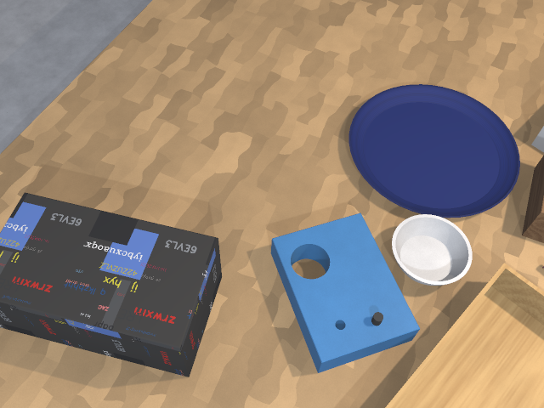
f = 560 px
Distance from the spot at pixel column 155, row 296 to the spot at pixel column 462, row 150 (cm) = 32
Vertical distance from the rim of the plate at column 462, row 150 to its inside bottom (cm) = 1
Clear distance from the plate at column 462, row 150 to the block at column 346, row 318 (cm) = 3
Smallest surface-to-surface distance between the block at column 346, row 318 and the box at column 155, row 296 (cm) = 4
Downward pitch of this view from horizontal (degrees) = 57
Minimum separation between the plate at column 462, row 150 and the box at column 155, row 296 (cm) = 15
